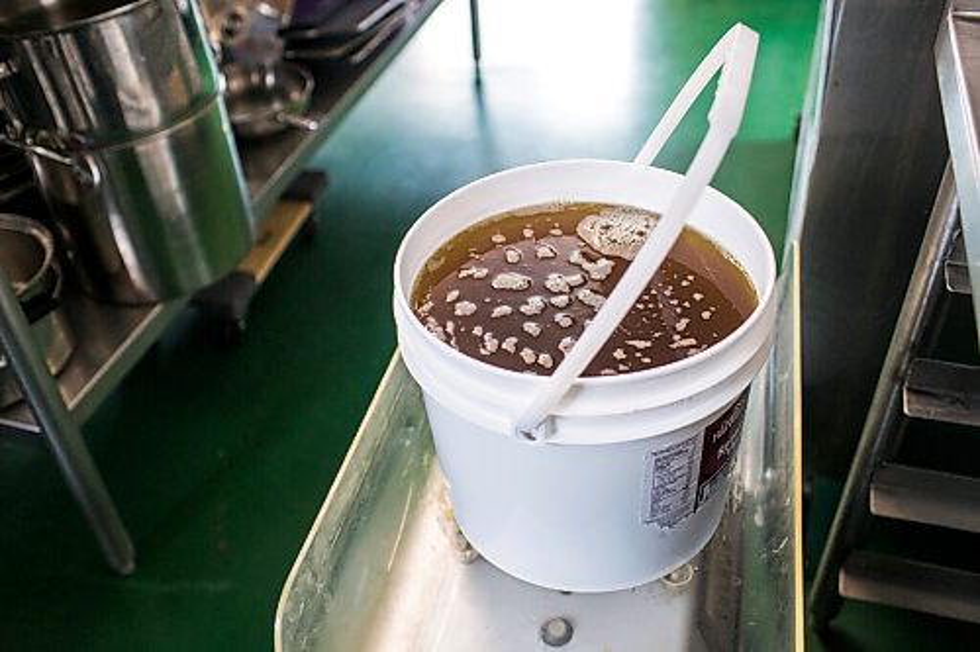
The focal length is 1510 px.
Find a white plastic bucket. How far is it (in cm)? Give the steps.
Location: (598, 433)
Edge pixels: (539, 582), (735, 26)
Span in pixels = √((735 − 539)² + (582 − 26)²) = 590 px
Real span ≈ 46.4 cm
Distance = focal length × real span / span in pixels = 1510 × 46.4 / 590 = 118.8 cm
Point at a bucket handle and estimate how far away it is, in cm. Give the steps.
Location: (667, 224)
Edge pixels: (538, 439), (753, 32)
Span in pixels = √((753 − 538)² + (439 − 32)²) = 460 px
Real span ≈ 32.8 cm
Distance = focal length × real span / span in pixels = 1510 × 32.8 / 460 = 107.7 cm
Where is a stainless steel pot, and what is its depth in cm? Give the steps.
Location: (151, 210)
Edge pixels: (59, 228), (244, 188)
Span in pixels = √((244 − 59)² + (228 − 188)²) = 189 px
Real span ≈ 25.2 cm
Distance = focal length × real span / span in pixels = 1510 × 25.2 / 189 = 201.3 cm
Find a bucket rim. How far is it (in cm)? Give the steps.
Location: (594, 378)
Edge pixels: (394, 277), (775, 288)
Span in pixels = √((775 − 394)² + (288 − 277)²) = 381 px
Real span ≈ 29.4 cm
Distance = focal length × real span / span in pixels = 1510 × 29.4 / 381 = 116.5 cm
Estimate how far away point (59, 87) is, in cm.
180.2
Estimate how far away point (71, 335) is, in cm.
208.2
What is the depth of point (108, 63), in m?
1.793
